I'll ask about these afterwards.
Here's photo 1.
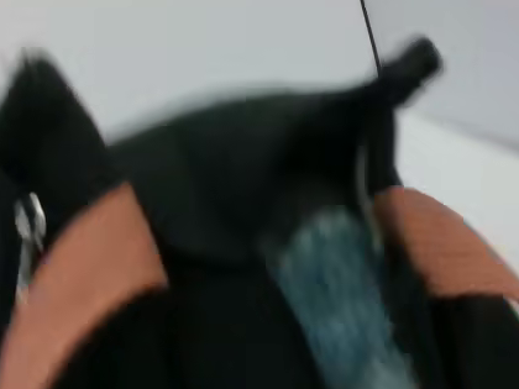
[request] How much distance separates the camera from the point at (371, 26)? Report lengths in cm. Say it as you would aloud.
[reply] eighty-five centimetres
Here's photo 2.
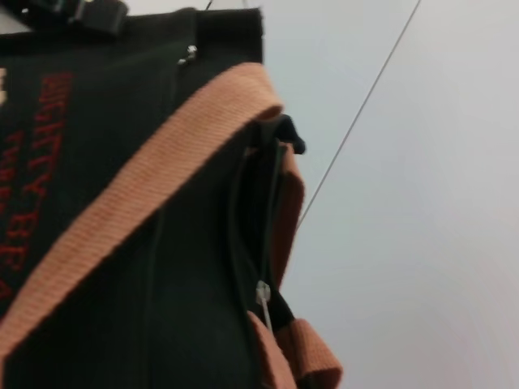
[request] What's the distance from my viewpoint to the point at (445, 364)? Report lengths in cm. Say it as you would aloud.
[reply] fifty-four centimetres
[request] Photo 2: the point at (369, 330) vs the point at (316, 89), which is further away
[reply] the point at (316, 89)
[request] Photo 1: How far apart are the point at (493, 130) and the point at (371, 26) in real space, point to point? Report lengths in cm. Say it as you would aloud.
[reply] nineteen centimetres
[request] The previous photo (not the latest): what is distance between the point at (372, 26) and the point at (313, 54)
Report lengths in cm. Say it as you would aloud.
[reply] eight centimetres
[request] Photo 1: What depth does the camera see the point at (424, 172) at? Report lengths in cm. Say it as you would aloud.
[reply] seventy-five centimetres
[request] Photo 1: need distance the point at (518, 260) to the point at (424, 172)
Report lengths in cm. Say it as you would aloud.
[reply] nineteen centimetres
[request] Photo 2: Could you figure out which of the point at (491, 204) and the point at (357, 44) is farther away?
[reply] the point at (357, 44)
